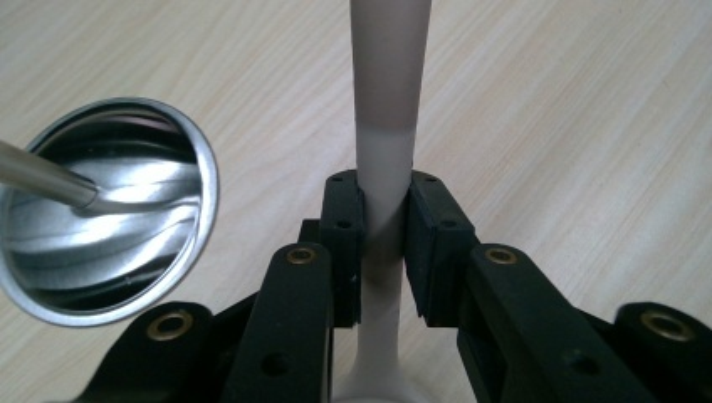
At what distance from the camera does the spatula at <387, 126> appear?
82 millimeters
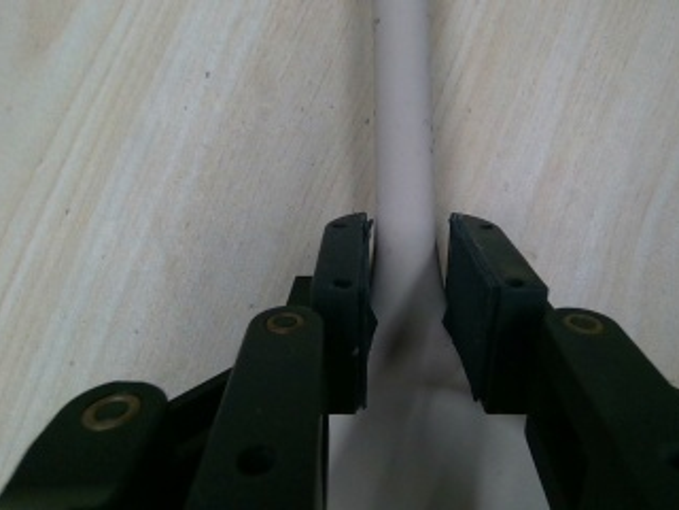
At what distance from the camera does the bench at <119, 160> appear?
123 millimeters
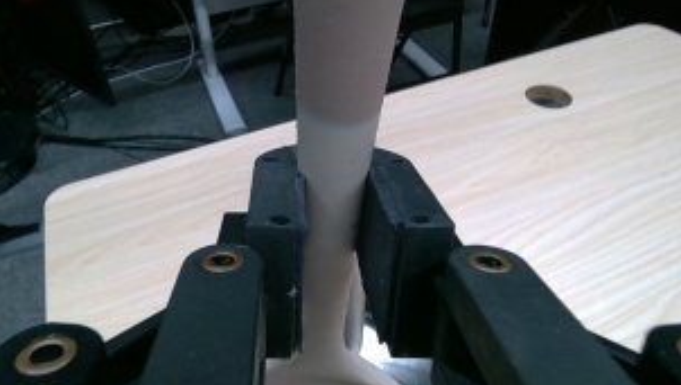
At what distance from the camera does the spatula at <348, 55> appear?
75 millimeters
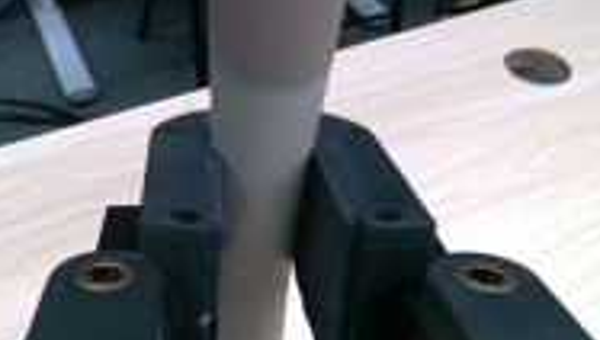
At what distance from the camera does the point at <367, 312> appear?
84 millimeters
